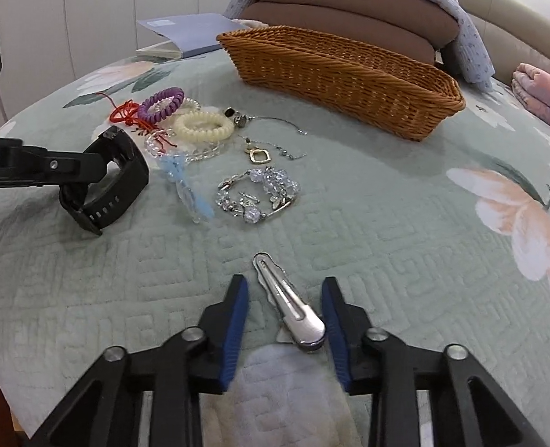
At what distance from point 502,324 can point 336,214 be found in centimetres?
13.3

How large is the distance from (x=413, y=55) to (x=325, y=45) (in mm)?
363

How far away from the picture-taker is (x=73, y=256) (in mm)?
130

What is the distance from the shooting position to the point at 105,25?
0.776 m

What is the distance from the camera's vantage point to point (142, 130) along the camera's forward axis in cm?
22.5

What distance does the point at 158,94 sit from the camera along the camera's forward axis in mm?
246

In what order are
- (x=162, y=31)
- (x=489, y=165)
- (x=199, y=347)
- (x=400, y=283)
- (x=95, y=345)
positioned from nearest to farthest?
(x=199, y=347), (x=95, y=345), (x=400, y=283), (x=489, y=165), (x=162, y=31)

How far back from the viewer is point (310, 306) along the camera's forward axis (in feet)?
0.405

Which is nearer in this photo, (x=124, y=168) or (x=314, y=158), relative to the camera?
(x=124, y=168)

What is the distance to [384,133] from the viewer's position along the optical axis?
250 millimetres

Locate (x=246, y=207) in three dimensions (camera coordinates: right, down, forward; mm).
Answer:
(-17, -10, 160)

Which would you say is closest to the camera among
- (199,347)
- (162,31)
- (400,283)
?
(199,347)

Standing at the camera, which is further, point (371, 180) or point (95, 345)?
point (371, 180)

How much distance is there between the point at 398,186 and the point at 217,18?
0.648 meters

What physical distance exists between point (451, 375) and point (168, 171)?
0.637 feet

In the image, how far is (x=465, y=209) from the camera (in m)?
0.180

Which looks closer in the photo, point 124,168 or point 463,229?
point 124,168

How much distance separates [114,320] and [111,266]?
1.29 inches

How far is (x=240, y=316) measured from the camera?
97 millimetres

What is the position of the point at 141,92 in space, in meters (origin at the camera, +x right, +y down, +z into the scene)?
(-0.178, -0.170, 0.294)

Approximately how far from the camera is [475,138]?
11.33 inches

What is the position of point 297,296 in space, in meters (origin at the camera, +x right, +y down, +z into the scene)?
(0.010, 0.033, 0.119)

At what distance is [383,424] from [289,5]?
0.885 meters
